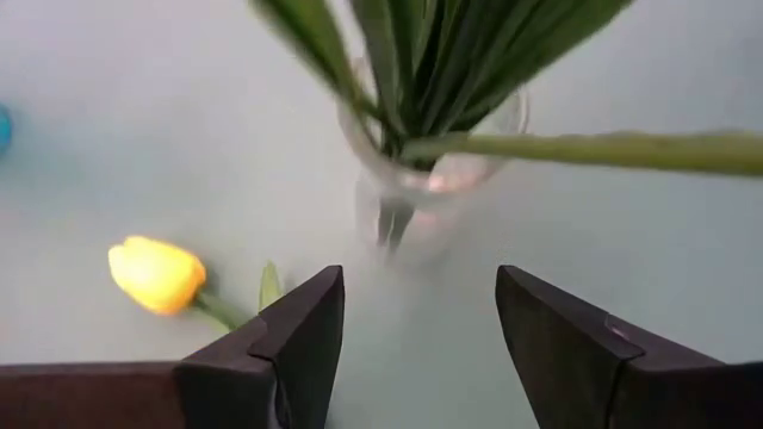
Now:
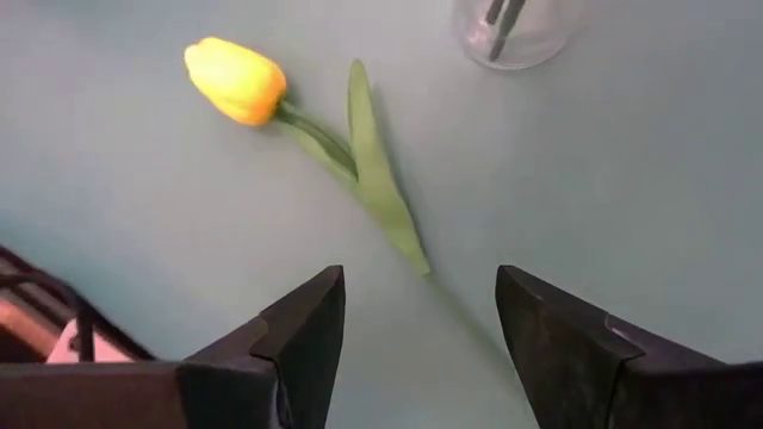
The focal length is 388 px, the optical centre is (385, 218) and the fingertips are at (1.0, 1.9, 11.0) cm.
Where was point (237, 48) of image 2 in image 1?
[162, 246]
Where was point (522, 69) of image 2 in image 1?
[415, 268]
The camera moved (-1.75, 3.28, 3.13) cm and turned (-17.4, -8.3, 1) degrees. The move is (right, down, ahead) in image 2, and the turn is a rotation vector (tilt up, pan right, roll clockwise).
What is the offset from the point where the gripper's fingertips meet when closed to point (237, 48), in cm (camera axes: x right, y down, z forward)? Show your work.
Match in image 1: (162, 246)
Lens distortion: small
With the camera's turn undone = (162, 246) rotated by (17.4, 8.3, -1) degrees = (227, 132)
Parallax in y = 132 - 48 = 84 px
Pixels from centre = 132 - 218 = -86 px
Depth = (focal length * move down - pixels from centre * move ahead) / parallax = (388 * 3.28 - (-86) * 3.13) / 84 = (1272.64 - (-269.18)) / 84 = 1541.82 / 84 = 18.4 cm
Right of the camera = (x - centre x) * depth / focal length = (237 - 385) * 18.4 / 388 = -7.0 cm
Down from the camera = (y - centre y) * depth / focal length = (48 - 218) * 18.4 / 388 = -8.1 cm
Offset = (right, down, depth) - fingertips = (-7.0, -8.1, 18.4) - (1.0, 1.9, 11.0) = (-8.0, -10.0, 7.4) cm
Between the fingers? no
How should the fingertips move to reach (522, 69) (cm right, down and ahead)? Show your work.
Match in image 1: (415, 268)
Lens distortion: small
With the camera's turn undone = (415, 268) rotated by (17.4, 8.3, -1) degrees = (473, 148)
Parallax in y = 148 - 69 = 79 px
Pixels from centre = 148 - 218 = -70 px
Depth = (focal length * move down - pixels from centre * move ahead) / parallax = (388 * 3.28 - (-70) * 3.13) / 79 = (1272.64 - (-219.1)) / 79 = 1491.74 / 79 = 18.9 cm
Right of the camera = (x - centre x) * depth / focal length = (522 - 385) * 18.9 / 388 = 6.7 cm
Down from the camera = (y - centre y) * depth / focal length = (69 - 218) * 18.9 / 388 = -7.3 cm
Offset = (right, down, depth) - fingertips = (6.7, -7.3, 18.9) - (1.0, 1.9, 11.0) = (5.7, -9.2, 7.9) cm
Between the fingers? no
